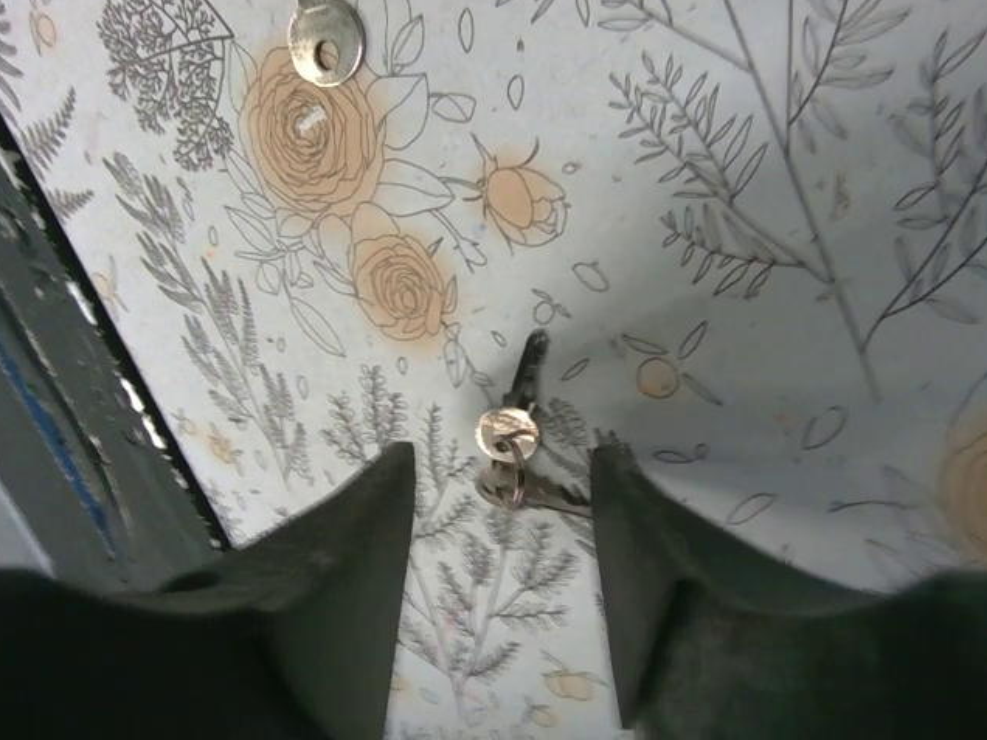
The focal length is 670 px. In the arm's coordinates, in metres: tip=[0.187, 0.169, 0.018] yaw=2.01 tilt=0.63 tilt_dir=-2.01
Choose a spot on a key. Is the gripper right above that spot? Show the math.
Key: at (328, 38)
Spot straight below the gripper: (527, 431)
Error right in the picture: about -0.048 m
Error up in the picture: about 0.087 m
Picture right, in the arm's axes = (cos(yaw), sin(yaw)) = (cos(2.01), sin(2.01)) = (-0.425, 0.905)
Picture up, in the arm's axes = (-sin(yaw), cos(yaw)) = (-0.905, -0.425)
Move = error right * picture right + error up * picture up = -0.048 * (-0.425, 0.905) + 0.087 * (-0.905, -0.425) = (-0.058, -0.080) m
New position = tip + move = (0.187, 0.169) + (-0.058, -0.080) = (0.129, 0.089) m
Length of the move = sqrt((-0.058)^2 + (-0.080)^2) = 0.099 m
Lined up (within 0.02 m)? 0.099 >= 0.02, so no
